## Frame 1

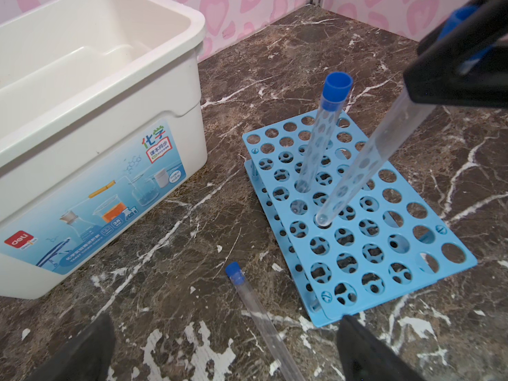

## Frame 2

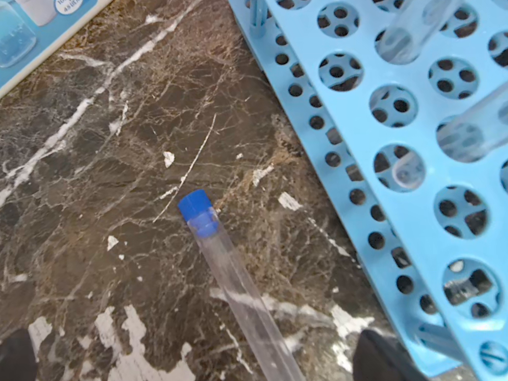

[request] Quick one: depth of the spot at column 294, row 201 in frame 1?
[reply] around 239mm
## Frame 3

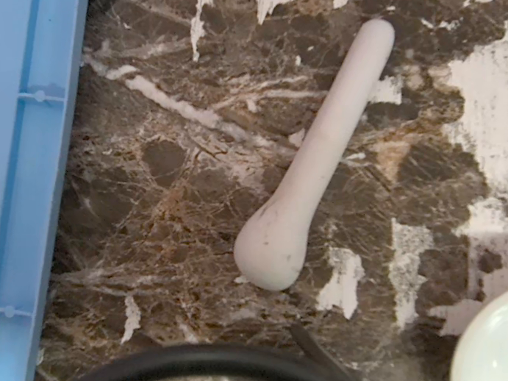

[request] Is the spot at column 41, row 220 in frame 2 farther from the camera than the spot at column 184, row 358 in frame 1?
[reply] nope
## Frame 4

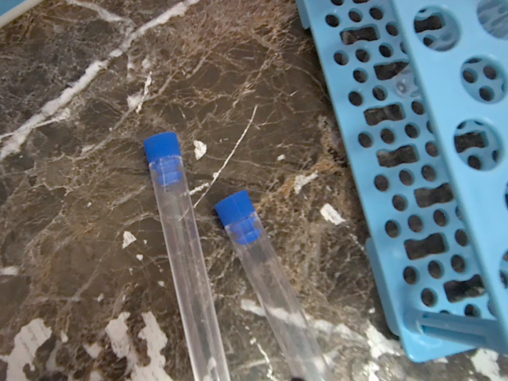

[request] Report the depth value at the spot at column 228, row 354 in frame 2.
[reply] around 173mm
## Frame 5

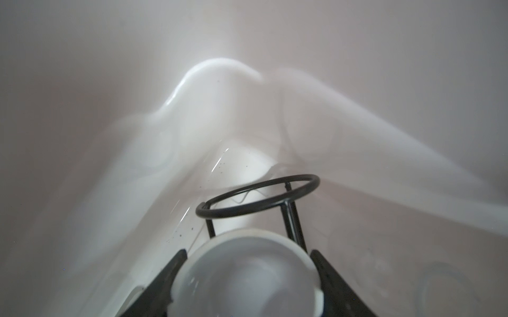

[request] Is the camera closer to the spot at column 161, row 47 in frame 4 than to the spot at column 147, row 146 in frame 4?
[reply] nope
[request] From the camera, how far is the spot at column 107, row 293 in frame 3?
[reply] around 183mm
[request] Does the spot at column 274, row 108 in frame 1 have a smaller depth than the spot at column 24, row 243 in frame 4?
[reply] nope
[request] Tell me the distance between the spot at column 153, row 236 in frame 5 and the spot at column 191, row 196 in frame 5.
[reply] around 47mm
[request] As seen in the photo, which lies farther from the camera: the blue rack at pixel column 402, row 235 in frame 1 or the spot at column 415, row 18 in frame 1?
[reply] the spot at column 415, row 18 in frame 1
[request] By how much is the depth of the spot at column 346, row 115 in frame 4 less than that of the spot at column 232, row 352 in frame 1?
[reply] 37mm
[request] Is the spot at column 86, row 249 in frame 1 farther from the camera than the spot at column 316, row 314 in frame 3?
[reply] yep
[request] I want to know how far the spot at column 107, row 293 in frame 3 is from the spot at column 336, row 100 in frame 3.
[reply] around 107mm
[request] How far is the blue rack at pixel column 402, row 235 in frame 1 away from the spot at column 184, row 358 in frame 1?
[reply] around 224mm
